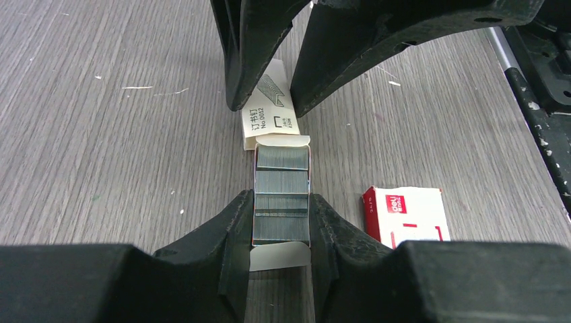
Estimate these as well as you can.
Report the depth value at the spot at pixel (215, 68). Tell me briefly. About 19.1 centimeters.
How far is the spot at pixel (118, 53) from where the picture was taken? Tell me briefly. Around 18.6 centimeters.
How long would a straight line from the spot at pixel (118, 53) to the spot at pixel (14, 155) be? Tell me briefly. Around 8.3 centimeters, point to point.
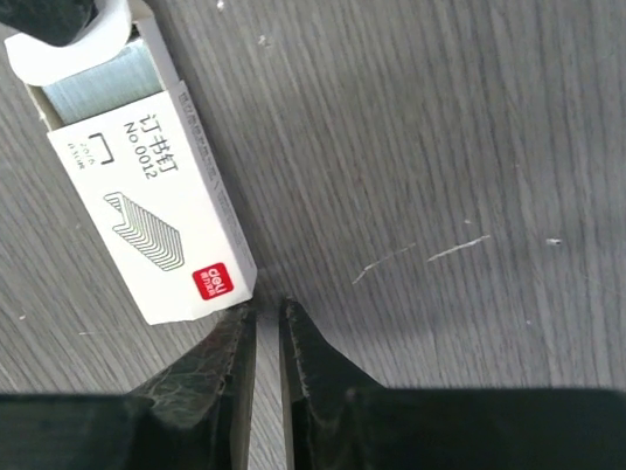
Report the depth value at the spot at pixel (422, 334). Tell me briefly. About 15.3 centimeters.
How far is the spot at pixel (356, 197) from where the picture was taken? Tell me briefly. Around 13.3 centimeters.
How long would a straight line from the spot at pixel (498, 47) to the spot at pixel (356, 197) be? Tell me briefly. Around 4.7 centimeters, point to point.
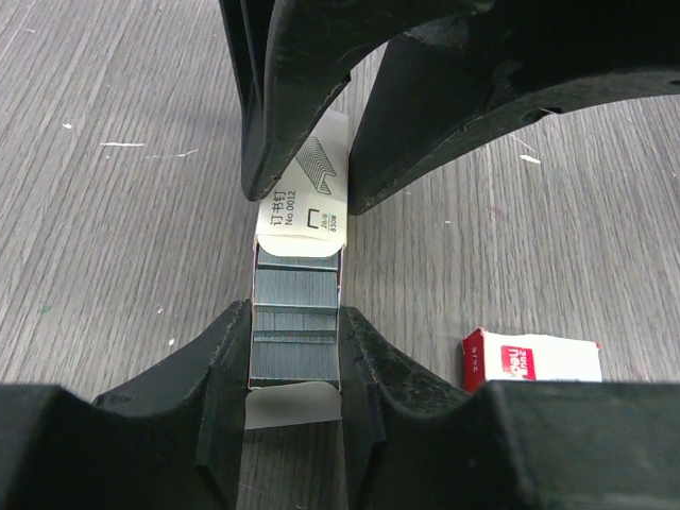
Report the depth value at the spot at pixel (632, 44). Tell me briefly. About 8.3 centimeters.
How far is the spot at pixel (532, 185) from where the picture was taken? Tell me briefly. Around 19.9 centimeters.
How long would a straight line from the spot at pixel (398, 136) to the spot at pixel (492, 190) be? Tell me briefly. Around 6.9 centimeters, point to point.
